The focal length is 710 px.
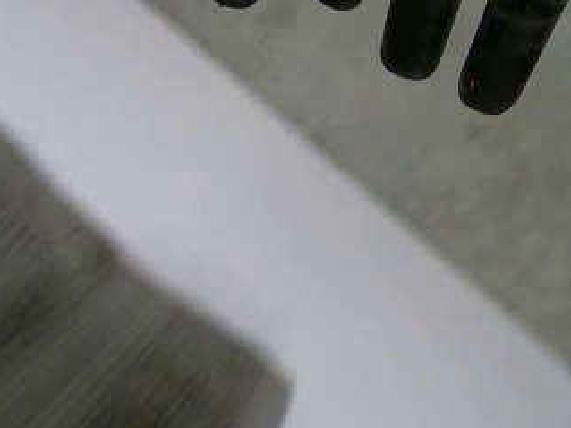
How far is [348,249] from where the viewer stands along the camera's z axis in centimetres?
58.5

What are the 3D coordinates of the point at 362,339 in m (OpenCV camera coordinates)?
(0.055, 0.091, 0.514)

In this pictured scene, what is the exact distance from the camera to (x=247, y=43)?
66.4 centimetres

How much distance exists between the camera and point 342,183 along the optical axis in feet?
2.156

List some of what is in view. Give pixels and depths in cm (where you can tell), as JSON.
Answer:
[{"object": "tabletop", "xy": [409, 419], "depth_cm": 48.3}, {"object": "towel", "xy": [31, 419]}]

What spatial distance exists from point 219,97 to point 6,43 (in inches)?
7.85

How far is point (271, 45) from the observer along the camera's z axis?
659 millimetres

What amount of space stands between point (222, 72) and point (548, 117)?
0.934 ft

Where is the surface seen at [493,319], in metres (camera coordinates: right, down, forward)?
(0.185, 0.096, 0.655)

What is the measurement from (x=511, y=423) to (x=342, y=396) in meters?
0.179

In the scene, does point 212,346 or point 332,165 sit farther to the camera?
point 332,165

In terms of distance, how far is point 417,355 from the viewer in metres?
0.544

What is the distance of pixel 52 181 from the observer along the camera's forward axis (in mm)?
417

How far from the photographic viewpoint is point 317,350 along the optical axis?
0.474m

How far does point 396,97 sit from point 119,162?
280 millimetres

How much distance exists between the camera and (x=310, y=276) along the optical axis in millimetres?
527
